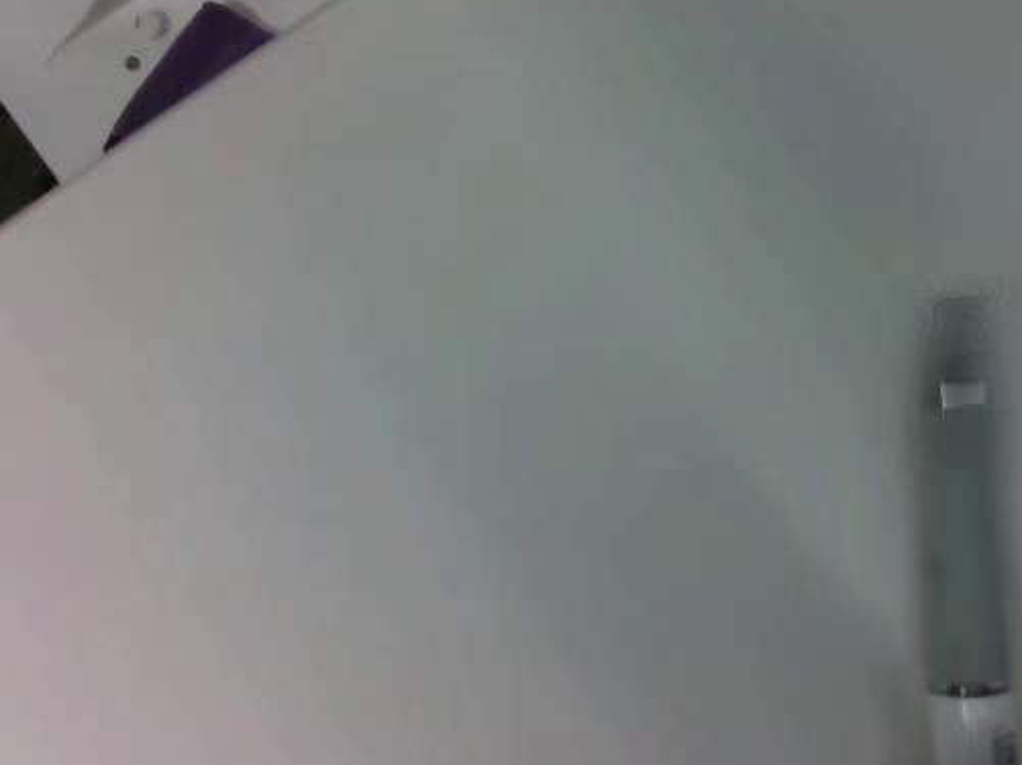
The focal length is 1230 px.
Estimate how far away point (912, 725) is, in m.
0.177
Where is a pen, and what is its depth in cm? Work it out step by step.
Position in the image: (967, 653)
Endpoints: (923, 549), (1001, 545)
Apparent size = √((1001 - 923)² + (549 - 545)²) = 78 px
Actual size ≈ 1.1 cm
Depth = focal length × actual size / apparent size = 1230 × 1.1 / 78 = 17.3 cm
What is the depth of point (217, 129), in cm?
17.7
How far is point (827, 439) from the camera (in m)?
0.180
